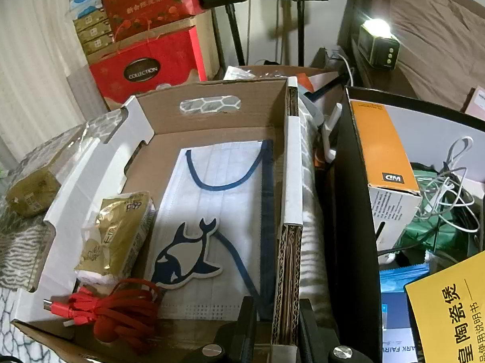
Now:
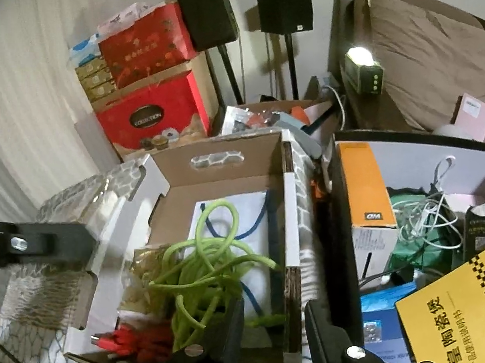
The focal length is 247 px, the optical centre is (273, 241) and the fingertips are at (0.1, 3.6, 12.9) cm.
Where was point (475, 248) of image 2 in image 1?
out of view
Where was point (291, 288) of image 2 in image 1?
[286, 254]
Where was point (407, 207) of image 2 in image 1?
[420, 181]
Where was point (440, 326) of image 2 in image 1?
[455, 319]
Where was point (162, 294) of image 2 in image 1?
[124, 251]
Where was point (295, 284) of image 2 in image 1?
[293, 249]
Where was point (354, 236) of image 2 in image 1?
[370, 197]
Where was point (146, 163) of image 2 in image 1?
[129, 105]
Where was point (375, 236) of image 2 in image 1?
[393, 202]
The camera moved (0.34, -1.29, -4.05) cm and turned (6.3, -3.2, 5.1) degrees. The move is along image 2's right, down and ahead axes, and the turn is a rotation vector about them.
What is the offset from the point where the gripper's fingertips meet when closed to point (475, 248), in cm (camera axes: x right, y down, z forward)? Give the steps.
Match in image 1: out of view, so can't triangulate
Depth ≈ 17.7 cm
Right of the camera ≈ 19.3 cm
Down from the camera ≈ 0.7 cm
From the fingertips = (right, down, depth) - fingertips = (19.3, 0.7, 17.7) - (0.1, 3.6, 12.9) = (19.2, -2.9, 4.8) cm
Between the fingers? no
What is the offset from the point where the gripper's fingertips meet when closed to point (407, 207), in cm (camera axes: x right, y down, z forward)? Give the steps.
Match in image 1: (420, 181)
Lens distortion: too large to triangulate
Depth ≈ 26.4 cm
Right of the camera ≈ 16.1 cm
Down from the camera ≈ -4.2 cm
From the fingertips = (right, down, depth) - fingertips = (16.1, -4.2, 26.4) - (0.1, 3.6, 12.9) = (16.0, -7.8, 13.5) cm
Between the fingers? no
